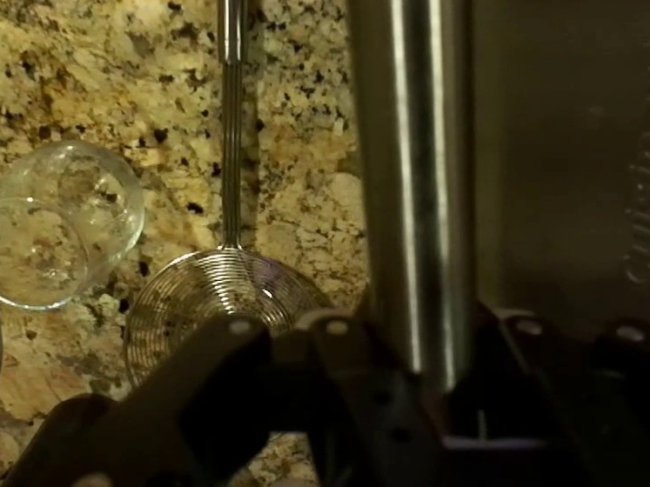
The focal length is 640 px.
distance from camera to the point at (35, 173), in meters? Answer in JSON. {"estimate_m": 0.410}
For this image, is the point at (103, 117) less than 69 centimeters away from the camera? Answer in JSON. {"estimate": true}
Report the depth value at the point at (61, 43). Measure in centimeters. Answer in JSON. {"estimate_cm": 39.3}
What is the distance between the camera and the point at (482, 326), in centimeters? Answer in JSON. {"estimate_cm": 13.0}
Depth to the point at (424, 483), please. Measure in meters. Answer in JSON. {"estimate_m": 0.077}
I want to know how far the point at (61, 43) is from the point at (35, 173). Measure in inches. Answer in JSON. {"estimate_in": 3.4}
